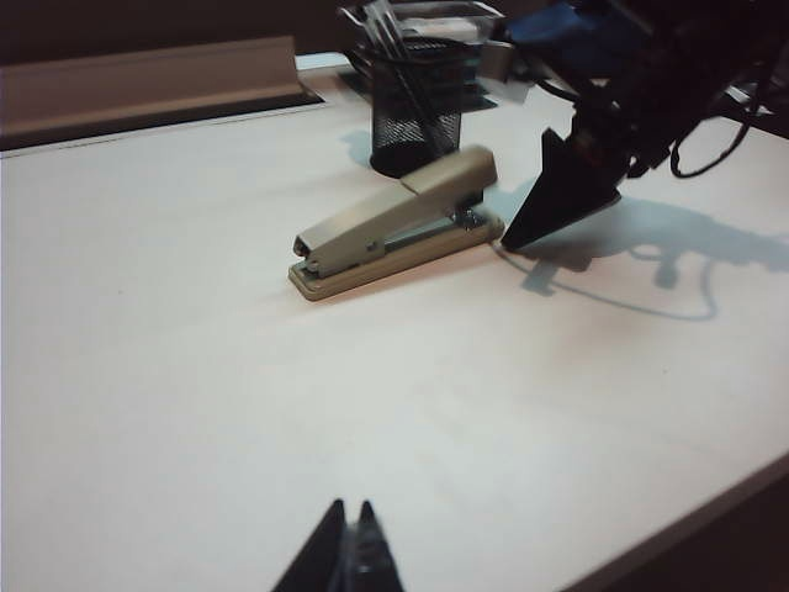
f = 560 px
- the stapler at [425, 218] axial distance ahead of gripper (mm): 278
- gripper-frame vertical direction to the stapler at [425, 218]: down
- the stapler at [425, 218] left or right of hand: right
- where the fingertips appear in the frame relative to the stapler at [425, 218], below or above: below
